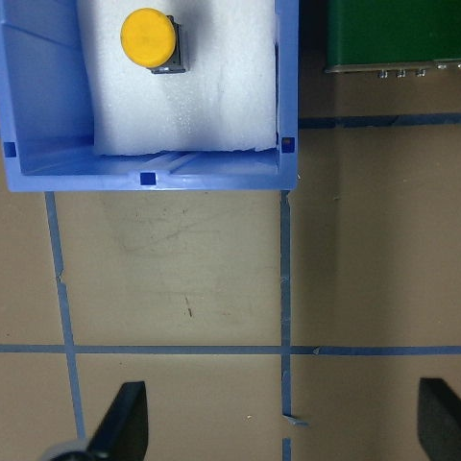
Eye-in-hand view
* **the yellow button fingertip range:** 0.257m
